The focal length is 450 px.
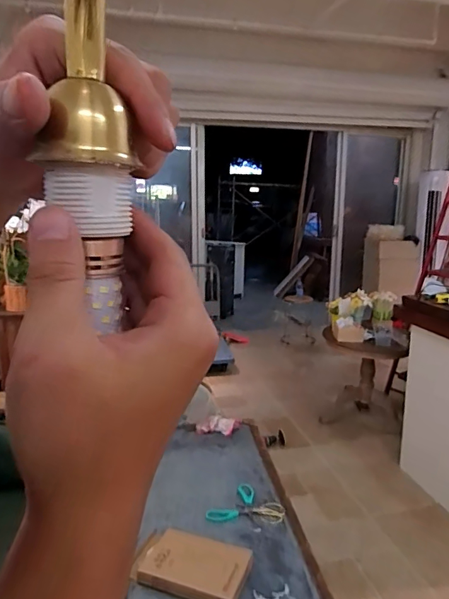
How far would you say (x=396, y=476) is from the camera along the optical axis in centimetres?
220.0

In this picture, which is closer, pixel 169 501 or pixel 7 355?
pixel 169 501

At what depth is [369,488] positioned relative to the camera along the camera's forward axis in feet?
6.928

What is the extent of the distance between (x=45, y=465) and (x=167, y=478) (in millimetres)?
1457

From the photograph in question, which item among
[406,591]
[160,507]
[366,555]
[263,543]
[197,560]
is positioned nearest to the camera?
[197,560]

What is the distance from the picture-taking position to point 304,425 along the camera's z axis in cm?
283.5

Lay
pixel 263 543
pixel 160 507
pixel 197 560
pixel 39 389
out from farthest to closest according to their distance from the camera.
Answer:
pixel 160 507 → pixel 263 543 → pixel 197 560 → pixel 39 389

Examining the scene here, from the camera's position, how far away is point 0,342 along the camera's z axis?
74.55 inches

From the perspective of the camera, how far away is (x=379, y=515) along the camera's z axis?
193.3 cm

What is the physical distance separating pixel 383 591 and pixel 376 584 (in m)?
0.033

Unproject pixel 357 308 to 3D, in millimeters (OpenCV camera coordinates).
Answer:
(840, 58, 2824)

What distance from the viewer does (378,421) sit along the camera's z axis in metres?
2.704

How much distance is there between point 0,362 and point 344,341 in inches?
70.08

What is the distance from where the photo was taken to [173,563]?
105.0 centimetres

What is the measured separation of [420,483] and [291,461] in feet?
2.134

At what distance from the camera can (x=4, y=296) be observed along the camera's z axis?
1.910 metres

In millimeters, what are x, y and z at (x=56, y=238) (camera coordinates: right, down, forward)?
(-67, -24, 180)

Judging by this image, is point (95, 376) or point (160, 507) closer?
point (95, 376)

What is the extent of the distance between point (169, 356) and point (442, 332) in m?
2.028

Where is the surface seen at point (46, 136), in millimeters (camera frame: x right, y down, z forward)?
(-74, -67, 186)

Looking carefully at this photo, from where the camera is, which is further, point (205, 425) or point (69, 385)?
point (205, 425)

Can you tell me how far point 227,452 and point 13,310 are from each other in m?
1.063

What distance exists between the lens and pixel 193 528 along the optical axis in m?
1.250
